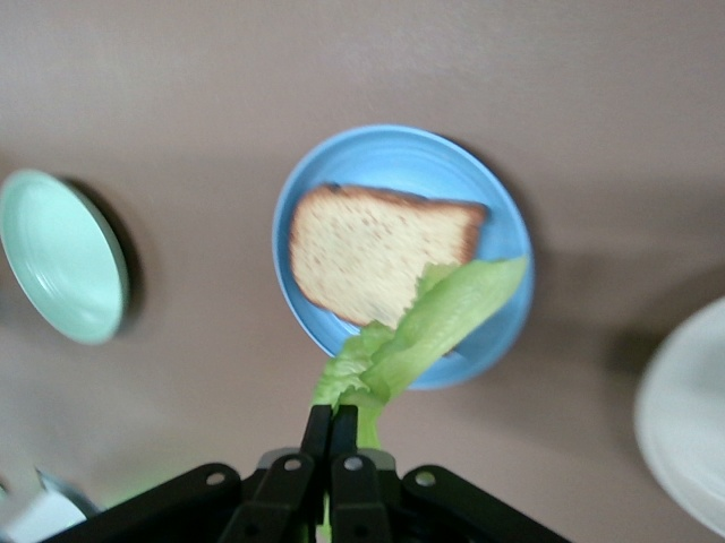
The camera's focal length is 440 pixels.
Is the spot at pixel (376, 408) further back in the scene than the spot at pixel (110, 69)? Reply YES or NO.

NO

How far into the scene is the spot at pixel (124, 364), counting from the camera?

21.3 inches

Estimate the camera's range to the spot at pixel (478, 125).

11.2 inches

